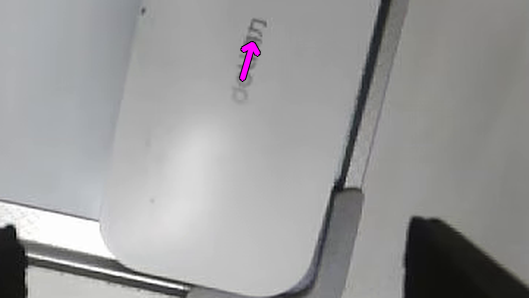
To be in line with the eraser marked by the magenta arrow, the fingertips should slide 0.5 inches to the right.
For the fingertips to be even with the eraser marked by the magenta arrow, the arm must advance 3.6 inches.
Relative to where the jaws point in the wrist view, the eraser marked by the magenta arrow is 0.4 inches up.
